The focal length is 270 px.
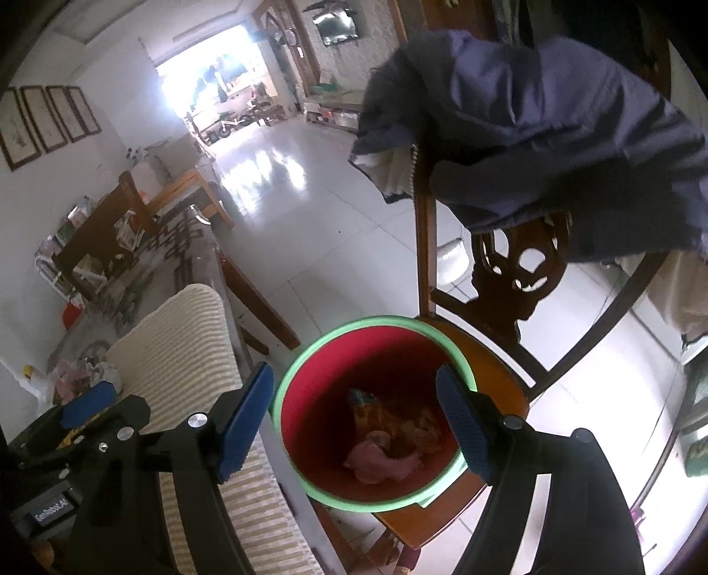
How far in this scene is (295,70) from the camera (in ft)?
9.962

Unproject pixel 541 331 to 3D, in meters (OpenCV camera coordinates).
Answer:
(0.753, 0.138, 0.901)

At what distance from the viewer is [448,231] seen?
4.415 feet

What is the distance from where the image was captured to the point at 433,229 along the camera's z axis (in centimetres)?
47.4

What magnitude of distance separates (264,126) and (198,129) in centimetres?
133.7

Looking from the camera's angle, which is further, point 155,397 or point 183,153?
point 183,153

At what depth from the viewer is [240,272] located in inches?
31.34

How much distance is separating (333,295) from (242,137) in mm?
4401

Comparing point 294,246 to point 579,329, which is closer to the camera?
point 579,329

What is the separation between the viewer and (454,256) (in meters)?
0.566

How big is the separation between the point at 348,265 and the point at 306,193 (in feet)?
3.001

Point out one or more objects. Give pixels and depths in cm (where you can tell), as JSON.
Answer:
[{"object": "bright doorway", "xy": [208, 83]}, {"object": "television", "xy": [336, 26]}, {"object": "red bin", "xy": [376, 411], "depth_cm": 46.6}, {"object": "carved wooden chair", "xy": [509, 274], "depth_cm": 37.8}, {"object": "blue jacket", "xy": [553, 133], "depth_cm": 17.0}, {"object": "floor", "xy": [310, 230], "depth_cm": 165.3}]

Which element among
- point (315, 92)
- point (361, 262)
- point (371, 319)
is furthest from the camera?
point (315, 92)

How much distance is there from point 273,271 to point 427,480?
4.650ft

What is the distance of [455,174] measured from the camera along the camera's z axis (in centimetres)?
30.5

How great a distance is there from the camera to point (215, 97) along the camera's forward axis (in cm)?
356.0

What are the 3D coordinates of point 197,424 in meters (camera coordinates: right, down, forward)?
(-0.048, 0.039, 0.066)

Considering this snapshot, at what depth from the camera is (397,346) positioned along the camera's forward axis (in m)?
0.383
